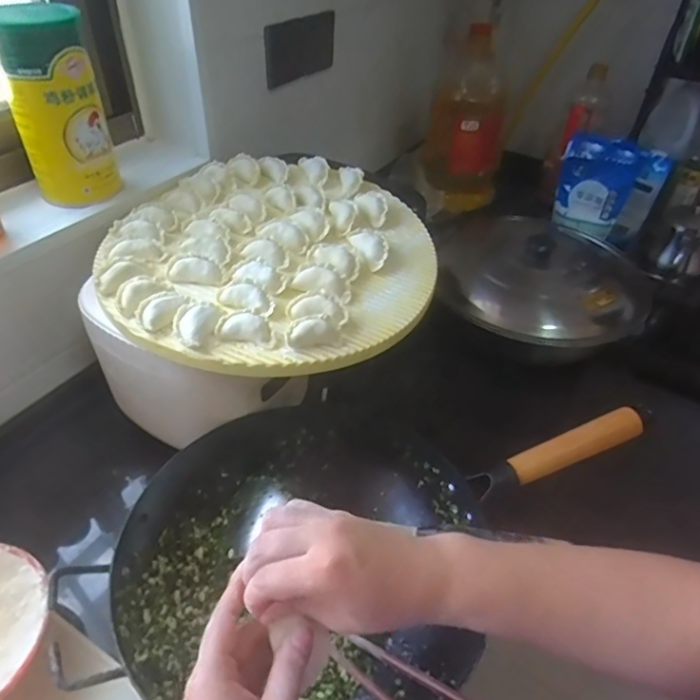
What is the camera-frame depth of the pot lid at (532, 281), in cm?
79.5
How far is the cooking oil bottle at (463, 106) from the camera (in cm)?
109.9
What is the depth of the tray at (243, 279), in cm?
64.0
